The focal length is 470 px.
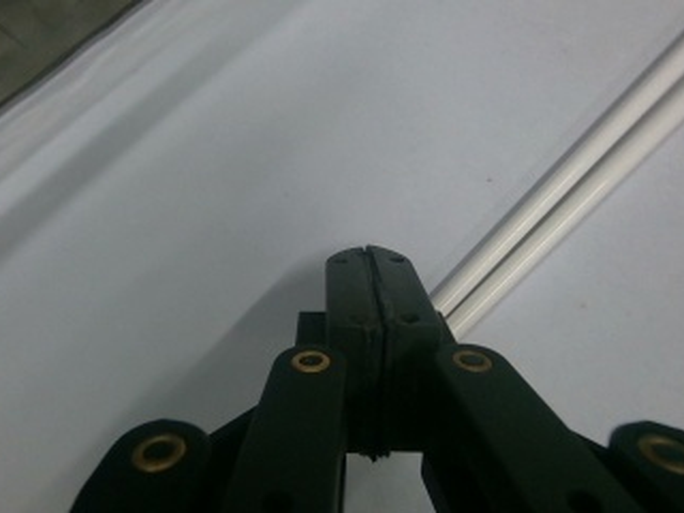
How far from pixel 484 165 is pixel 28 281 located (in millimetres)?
119

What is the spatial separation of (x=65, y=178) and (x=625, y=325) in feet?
0.480

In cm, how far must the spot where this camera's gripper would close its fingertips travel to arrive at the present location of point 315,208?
2.4

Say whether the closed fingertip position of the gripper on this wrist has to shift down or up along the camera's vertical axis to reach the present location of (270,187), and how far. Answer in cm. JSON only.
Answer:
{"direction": "up", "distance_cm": 2.6}

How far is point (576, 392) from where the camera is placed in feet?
0.370

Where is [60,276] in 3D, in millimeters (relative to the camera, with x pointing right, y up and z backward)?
(-68, -5, -108)

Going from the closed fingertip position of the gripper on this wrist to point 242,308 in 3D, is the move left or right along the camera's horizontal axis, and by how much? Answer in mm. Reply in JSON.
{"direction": "left", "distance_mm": 29}

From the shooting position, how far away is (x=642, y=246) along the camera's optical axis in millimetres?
125

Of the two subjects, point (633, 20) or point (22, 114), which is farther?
point (633, 20)

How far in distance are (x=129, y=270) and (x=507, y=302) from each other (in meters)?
0.093

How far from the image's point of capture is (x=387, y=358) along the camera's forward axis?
7.4 centimetres

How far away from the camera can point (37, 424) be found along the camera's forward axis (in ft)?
0.326

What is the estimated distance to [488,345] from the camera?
0.114 m

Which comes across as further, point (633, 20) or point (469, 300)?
point (633, 20)

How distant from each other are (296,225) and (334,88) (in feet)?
0.138

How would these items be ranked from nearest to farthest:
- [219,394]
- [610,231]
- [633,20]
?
1. [219,394]
2. [610,231]
3. [633,20]

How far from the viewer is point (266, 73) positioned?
0.423 ft

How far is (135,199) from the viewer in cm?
11.6

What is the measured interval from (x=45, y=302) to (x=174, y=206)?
0.123 feet

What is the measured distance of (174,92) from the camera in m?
0.125

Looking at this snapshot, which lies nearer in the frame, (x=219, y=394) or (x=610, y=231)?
(x=219, y=394)

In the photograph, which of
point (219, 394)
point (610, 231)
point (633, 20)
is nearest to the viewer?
point (219, 394)

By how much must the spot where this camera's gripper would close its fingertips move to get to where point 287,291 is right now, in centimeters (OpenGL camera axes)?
(-1.8, -0.1, 0.1)

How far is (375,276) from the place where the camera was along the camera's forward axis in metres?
0.089

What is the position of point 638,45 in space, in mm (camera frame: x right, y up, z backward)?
(90, 64, -144)

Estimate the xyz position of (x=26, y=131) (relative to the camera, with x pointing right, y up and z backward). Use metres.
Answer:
(-0.083, 0.033, -0.117)
